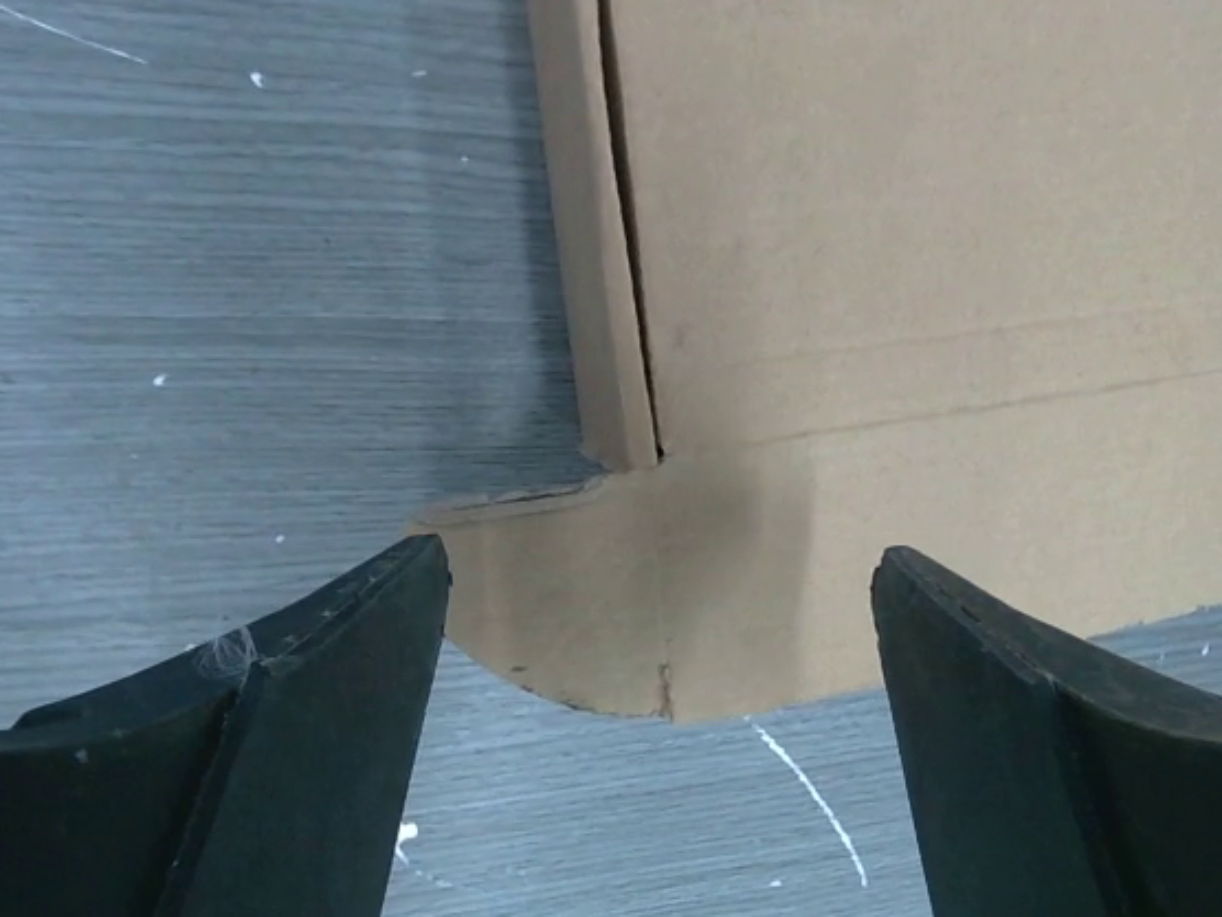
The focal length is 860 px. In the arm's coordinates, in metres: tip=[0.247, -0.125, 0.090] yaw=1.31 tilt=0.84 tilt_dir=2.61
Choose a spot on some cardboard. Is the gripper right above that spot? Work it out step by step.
Cardboard: at (968, 218)
Where the gripper would land: (624, 531)
Error right in the picture ~ 0.072 m
Error up in the picture ~ 0.065 m
Picture right, in the arm's axes = (cos(yaw), sin(yaw)) = (cos(1.31), sin(1.31)) = (0.258, 0.966)
Picture up, in the arm's axes = (-sin(yaw), cos(yaw)) = (-0.966, 0.258)
Move = error right * picture right + error up * picture up = 0.072 * (0.258, 0.966) + 0.065 * (-0.966, 0.258) = (-0.044, 0.086) m
New position = tip + move = (0.247, -0.125) + (-0.044, 0.086) = (0.203, -0.039) m
Length of the move = sqrt((-0.044)**2 + 0.086**2) = 0.097 m
Lined up (within 0.02 m)? 0.097 >= 0.02, so no
